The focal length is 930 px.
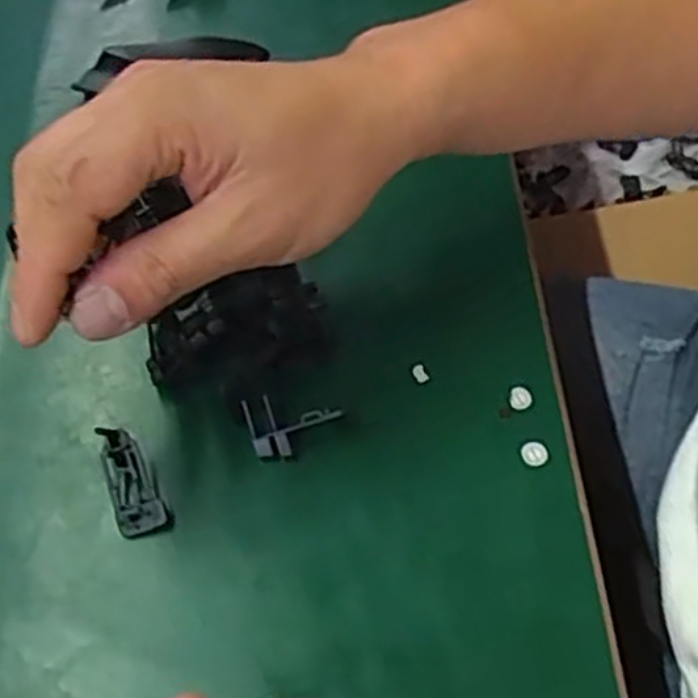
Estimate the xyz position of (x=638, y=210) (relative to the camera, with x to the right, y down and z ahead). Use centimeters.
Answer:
(26.1, -12.5, 83.4)

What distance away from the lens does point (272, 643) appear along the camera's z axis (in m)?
0.345

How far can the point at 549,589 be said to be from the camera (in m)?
0.357

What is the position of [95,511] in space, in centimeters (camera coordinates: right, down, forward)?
(-10.1, 6.5, 37.2)

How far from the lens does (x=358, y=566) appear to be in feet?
1.185

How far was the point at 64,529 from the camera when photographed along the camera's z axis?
36.7 cm

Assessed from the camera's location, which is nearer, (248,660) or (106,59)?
(248,660)

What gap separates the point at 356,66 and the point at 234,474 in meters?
0.168

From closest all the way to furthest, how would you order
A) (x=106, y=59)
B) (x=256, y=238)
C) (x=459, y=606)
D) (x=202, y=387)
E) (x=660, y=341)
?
(x=256, y=238)
(x=459, y=606)
(x=202, y=387)
(x=106, y=59)
(x=660, y=341)

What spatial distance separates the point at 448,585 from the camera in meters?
0.357

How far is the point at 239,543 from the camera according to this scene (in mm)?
366

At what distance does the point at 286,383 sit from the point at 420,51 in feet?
0.482

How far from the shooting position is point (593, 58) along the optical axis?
14.22 inches

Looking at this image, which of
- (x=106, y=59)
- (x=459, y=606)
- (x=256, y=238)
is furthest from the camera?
(x=106, y=59)

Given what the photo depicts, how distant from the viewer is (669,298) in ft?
1.863

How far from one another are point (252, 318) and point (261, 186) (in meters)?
0.107

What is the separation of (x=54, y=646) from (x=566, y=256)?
0.612 metres

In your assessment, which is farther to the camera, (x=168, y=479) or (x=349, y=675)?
(x=168, y=479)

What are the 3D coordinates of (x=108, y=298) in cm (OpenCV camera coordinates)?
(-7.9, -1.7, 30.3)

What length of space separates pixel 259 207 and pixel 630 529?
0.272 meters

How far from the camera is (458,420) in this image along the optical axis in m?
0.393

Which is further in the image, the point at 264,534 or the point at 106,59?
the point at 106,59

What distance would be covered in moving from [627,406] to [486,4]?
258mm
